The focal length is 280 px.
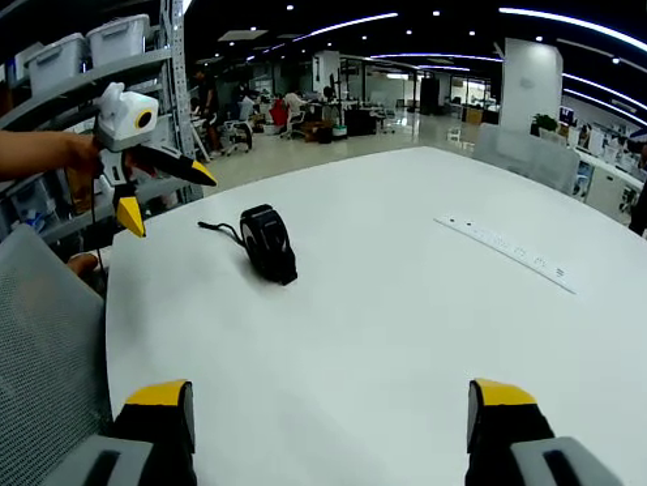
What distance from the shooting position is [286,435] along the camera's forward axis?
0.607ft

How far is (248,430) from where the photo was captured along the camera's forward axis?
7.41 inches

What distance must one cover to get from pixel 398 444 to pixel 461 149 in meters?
4.310

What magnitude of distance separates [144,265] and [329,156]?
3517 mm

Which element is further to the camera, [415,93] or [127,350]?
[415,93]

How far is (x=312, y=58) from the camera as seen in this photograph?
17.580 ft

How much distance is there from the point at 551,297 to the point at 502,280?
84 millimetres

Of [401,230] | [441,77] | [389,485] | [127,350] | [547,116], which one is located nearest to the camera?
[389,485]

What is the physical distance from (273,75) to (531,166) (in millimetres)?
6219

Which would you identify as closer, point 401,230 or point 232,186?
point 401,230

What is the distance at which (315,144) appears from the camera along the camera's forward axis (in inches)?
175.70

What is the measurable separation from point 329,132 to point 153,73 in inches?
152.72

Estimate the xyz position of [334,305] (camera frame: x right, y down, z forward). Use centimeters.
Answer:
(1.3, 7.3, 31.8)

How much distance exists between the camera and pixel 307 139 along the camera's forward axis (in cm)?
473.9

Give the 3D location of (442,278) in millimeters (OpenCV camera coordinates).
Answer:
(161, 48, 347)

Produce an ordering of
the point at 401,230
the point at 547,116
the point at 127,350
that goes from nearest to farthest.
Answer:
1. the point at 127,350
2. the point at 401,230
3. the point at 547,116

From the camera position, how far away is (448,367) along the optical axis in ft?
0.756

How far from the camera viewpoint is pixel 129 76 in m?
0.840

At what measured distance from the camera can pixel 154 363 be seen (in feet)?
0.799

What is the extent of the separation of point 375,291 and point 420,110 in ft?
19.589

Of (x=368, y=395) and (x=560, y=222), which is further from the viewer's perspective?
(x=560, y=222)

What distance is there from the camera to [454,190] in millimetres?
634

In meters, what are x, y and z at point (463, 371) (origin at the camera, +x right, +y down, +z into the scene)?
(0.136, 0.125, 0.223)
